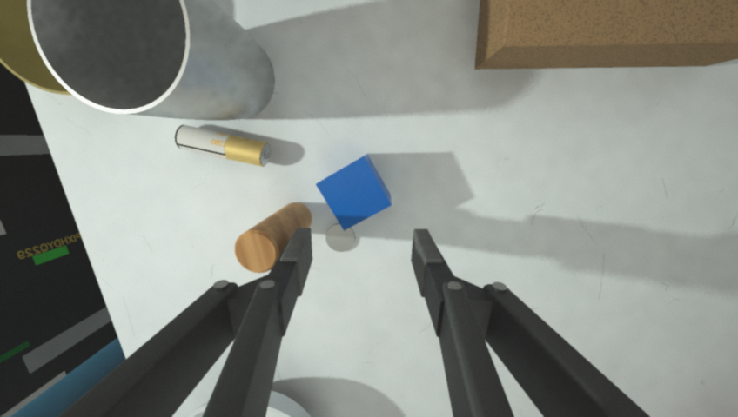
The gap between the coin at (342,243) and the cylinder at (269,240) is 1.1 cm.
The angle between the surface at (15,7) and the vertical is 19 deg.
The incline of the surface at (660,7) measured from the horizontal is 0 deg.
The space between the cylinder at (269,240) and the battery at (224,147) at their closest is 2.6 cm.
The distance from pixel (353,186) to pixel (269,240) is 4.9 cm.
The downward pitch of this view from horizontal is 76 deg.
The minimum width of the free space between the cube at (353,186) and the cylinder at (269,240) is 2.0 cm.
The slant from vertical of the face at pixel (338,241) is 90 deg.
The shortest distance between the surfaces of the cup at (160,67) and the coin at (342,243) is 7.9 cm.
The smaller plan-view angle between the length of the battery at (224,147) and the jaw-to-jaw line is 11 deg.
